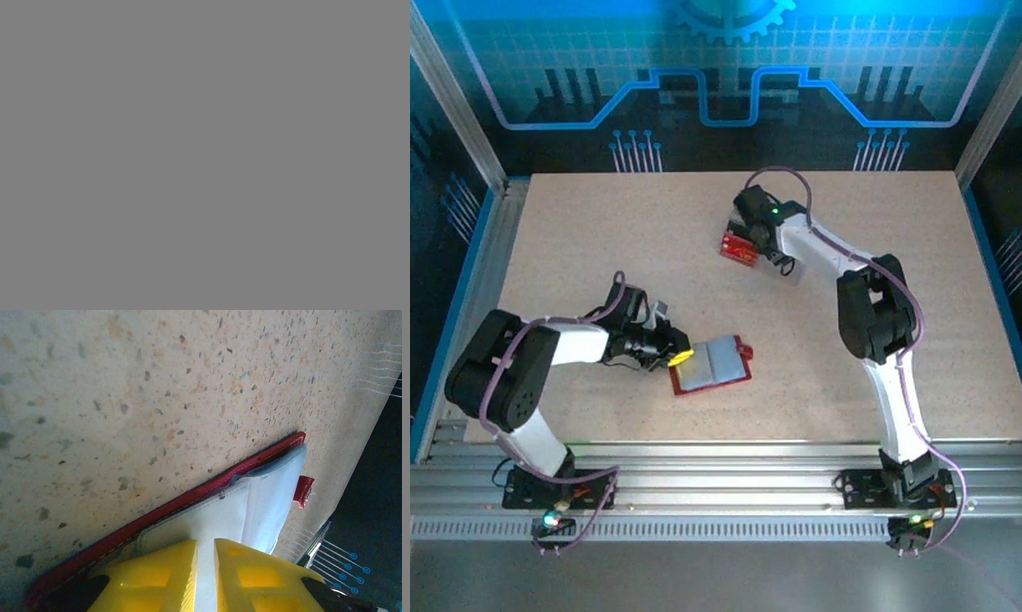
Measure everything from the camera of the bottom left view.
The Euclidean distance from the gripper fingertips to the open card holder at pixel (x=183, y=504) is 2.1 centimetres.
